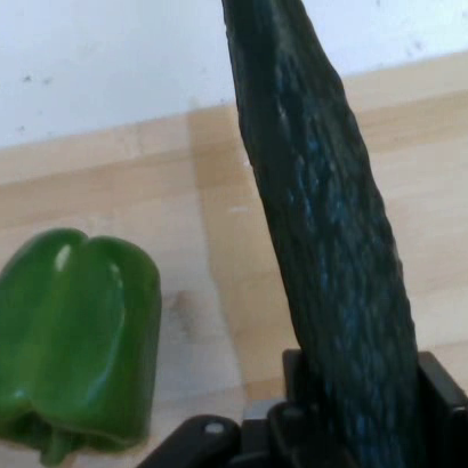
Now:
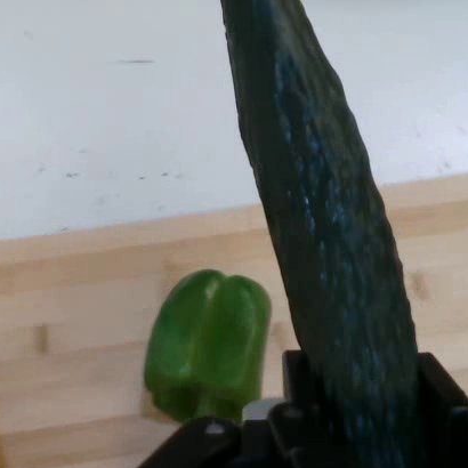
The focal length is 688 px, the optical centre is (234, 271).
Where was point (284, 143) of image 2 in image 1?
moved
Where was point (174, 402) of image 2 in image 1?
[19, 429]
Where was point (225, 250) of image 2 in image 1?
[108, 187]
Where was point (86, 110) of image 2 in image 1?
out of view
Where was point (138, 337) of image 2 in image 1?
out of view
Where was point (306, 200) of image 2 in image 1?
moved
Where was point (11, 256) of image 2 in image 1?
out of view
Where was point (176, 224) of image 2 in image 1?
[38, 152]
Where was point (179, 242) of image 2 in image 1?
[43, 179]
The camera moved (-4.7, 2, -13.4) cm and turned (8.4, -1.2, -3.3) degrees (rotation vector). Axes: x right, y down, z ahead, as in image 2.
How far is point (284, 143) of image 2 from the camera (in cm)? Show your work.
Match in image 1: it moved, so can't triangulate
Estimated depth ≈ 15.9 cm
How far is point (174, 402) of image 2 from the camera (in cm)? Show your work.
Match in image 1: (19, 429)
Lens distortion: small
Corrected for the turn = (19, 429) rotated by (-8.4, 1.2, 3.3) degrees = (14, 525)
Disparity in x = 14 − 174 = -160 px
Pixels from centre = 14 − 234 = -220 px
Depth = (focal length × move right − pixels from centre × move ahead) ÷ disparity = (688 × (-4.7) − (-220) × (-13.4)) ÷ (-160) = (-3233.6 − 2948) ÷ (-160) = -6181.6 ÷ (-160) = 38.6 cm
